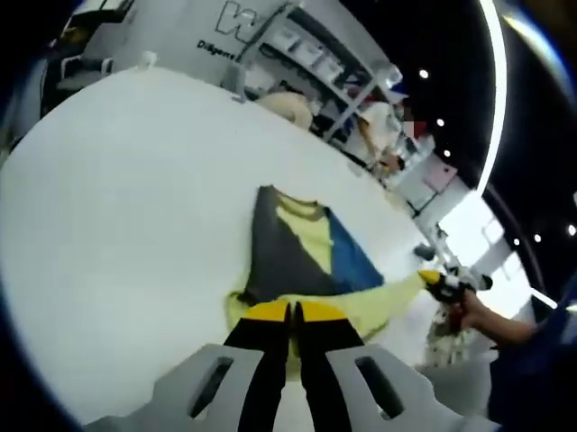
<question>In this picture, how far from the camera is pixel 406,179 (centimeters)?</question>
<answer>~447.3 centimeters.</answer>
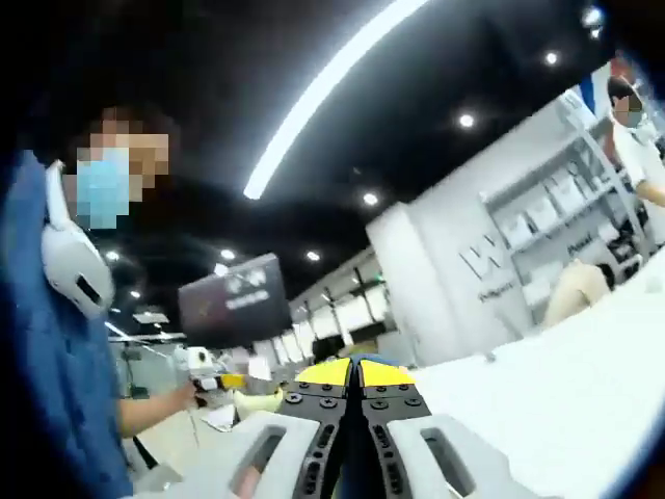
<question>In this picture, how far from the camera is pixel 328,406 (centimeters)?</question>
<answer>~6.1 centimeters.</answer>
